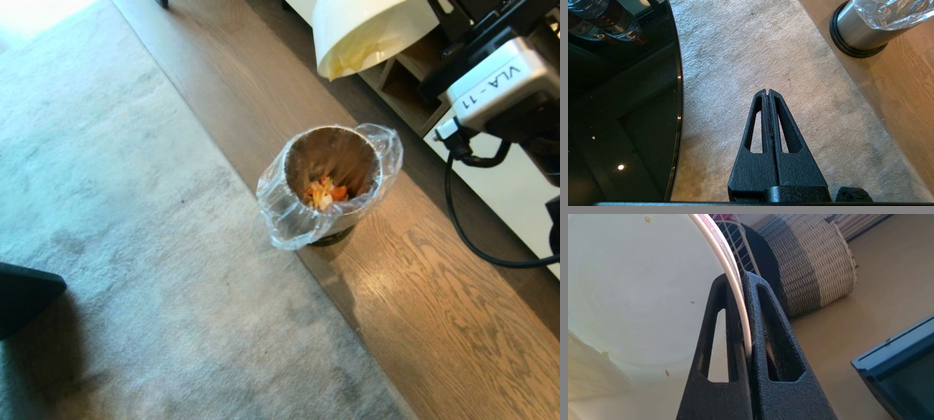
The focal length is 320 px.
camera depth of pixel (887,282): 119.8 cm
measured depth of pixel (875,308): 112.7 cm
pixel (835,379) observed depth: 99.1 cm
pixel (841,354) depth: 104.7 cm
lens-to-pixel (806,325) distance: 121.9 cm
